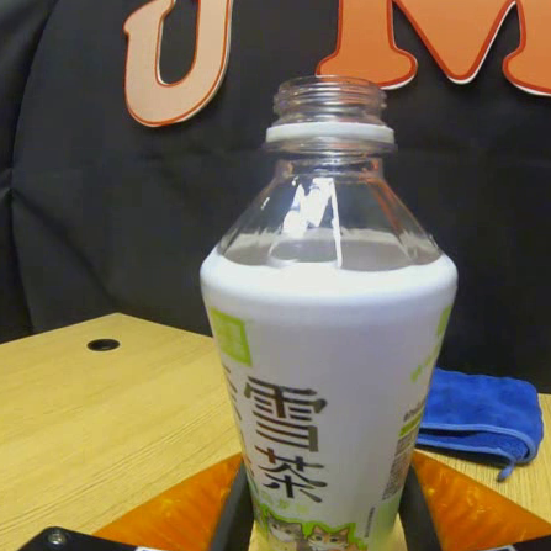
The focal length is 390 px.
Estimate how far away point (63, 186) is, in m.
0.608
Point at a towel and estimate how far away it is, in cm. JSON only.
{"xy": [481, 409], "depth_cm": 30.9}
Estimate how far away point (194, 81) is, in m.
0.460
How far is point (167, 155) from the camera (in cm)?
51.6
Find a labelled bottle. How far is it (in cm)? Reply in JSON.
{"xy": [327, 277], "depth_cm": 6.8}
